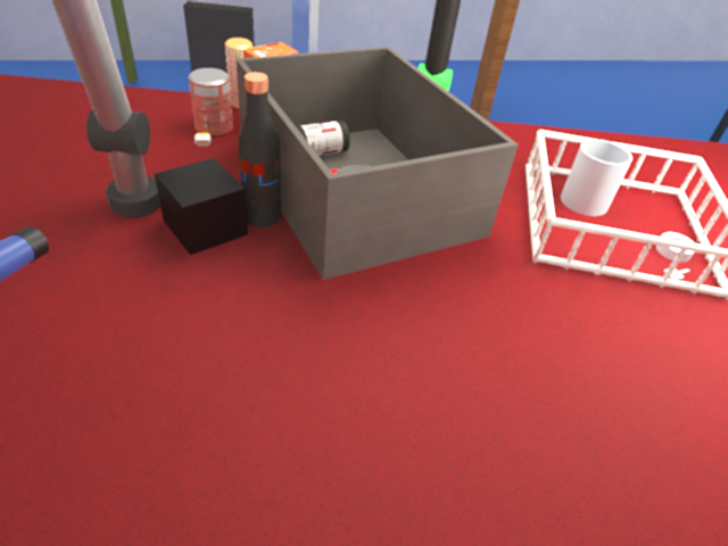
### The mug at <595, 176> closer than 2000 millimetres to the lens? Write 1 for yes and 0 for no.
1

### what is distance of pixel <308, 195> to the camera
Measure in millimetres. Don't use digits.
Seven hundred thirty-eight millimetres

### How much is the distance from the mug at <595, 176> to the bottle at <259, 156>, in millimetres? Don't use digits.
Five hundred sixty-six millimetres

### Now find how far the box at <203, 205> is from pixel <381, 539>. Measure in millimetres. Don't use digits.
Four hundred eighty-six millimetres

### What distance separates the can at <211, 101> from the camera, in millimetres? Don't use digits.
Nine hundred ninety-four millimetres

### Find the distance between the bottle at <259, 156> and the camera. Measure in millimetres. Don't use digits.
Seven hundred sixty-three millimetres

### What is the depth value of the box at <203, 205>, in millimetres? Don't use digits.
Seven hundred forty-three millimetres

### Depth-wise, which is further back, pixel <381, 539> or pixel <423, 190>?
Pixel <423, 190>

